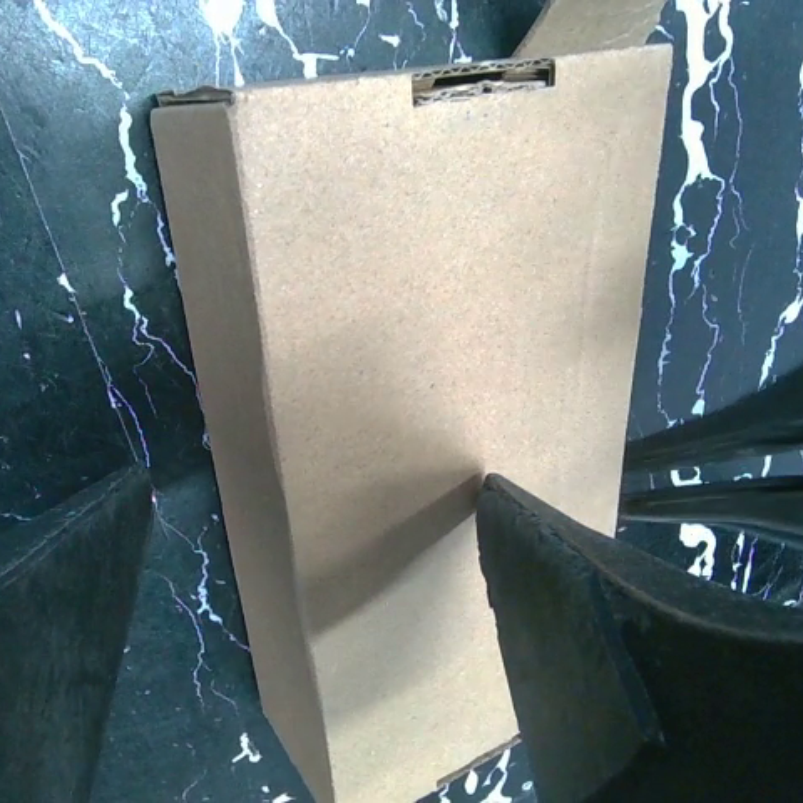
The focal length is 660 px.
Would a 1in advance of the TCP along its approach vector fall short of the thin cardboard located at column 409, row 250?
nope
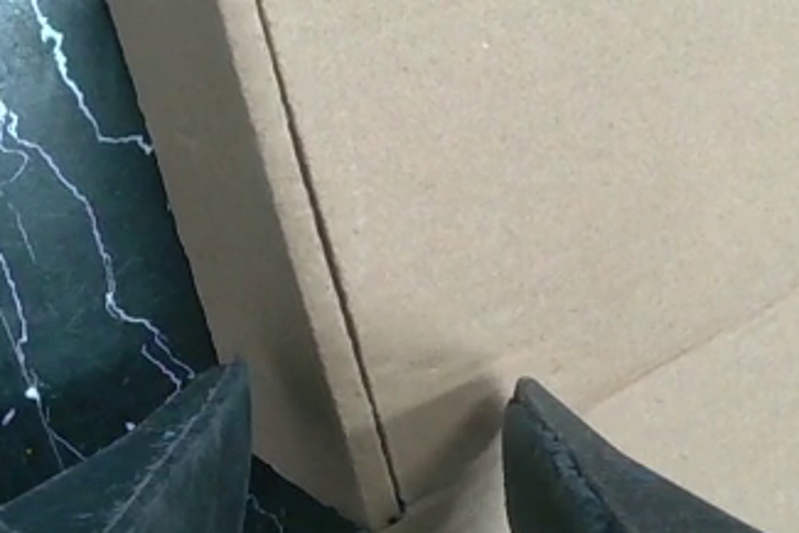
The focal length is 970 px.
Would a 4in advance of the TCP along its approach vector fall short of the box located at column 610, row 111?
nope
